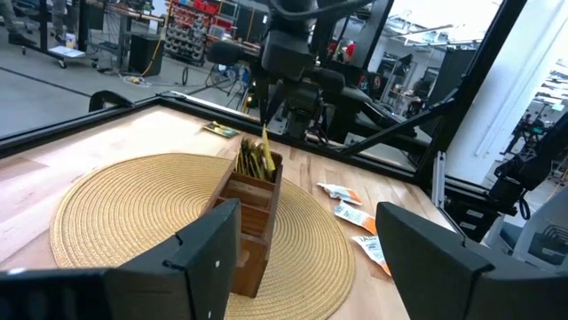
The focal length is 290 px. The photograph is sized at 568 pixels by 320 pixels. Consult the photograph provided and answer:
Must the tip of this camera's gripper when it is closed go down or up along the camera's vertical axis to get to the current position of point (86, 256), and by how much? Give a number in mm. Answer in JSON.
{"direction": "down", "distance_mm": 71}

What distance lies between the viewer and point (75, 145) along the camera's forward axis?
17.52 inches

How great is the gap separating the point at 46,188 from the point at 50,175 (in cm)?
2.9

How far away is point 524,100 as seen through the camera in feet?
8.296

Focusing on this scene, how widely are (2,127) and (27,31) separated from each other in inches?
94.11

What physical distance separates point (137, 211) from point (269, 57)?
24.7cm

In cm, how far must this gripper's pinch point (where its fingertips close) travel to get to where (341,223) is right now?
39.6

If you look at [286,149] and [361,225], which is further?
[286,149]

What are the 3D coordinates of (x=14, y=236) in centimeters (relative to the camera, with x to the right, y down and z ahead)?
(-25.9, 7.0, 27.1)

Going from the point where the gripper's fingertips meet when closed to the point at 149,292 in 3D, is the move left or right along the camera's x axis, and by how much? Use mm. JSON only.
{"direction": "left", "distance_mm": 32}

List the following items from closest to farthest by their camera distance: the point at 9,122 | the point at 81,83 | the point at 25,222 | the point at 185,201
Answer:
the point at 25,222
the point at 185,201
the point at 9,122
the point at 81,83

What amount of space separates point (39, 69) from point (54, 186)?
378.4 cm

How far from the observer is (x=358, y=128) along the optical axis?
117.6 centimetres

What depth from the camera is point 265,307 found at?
0.943 feet

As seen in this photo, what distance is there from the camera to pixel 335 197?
574 millimetres

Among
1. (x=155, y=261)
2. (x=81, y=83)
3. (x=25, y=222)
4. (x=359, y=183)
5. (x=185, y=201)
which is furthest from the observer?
(x=81, y=83)

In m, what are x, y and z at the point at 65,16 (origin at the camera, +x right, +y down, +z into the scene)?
(-2.683, -1.775, 3.447)

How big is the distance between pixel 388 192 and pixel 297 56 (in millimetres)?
464

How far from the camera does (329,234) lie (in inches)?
17.55

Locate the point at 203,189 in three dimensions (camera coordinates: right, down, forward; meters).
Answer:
(-0.129, 0.042, 0.447)

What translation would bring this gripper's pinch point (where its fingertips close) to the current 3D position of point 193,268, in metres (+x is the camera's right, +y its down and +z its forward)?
(-0.030, 0.004, -0.048)

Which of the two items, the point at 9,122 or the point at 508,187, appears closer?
the point at 508,187

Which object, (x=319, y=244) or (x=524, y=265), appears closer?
(x=524, y=265)

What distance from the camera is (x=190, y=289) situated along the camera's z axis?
0.061 metres

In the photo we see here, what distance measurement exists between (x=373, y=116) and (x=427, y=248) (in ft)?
3.893

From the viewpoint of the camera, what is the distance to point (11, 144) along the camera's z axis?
377mm

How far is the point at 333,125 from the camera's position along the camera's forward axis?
1176 mm
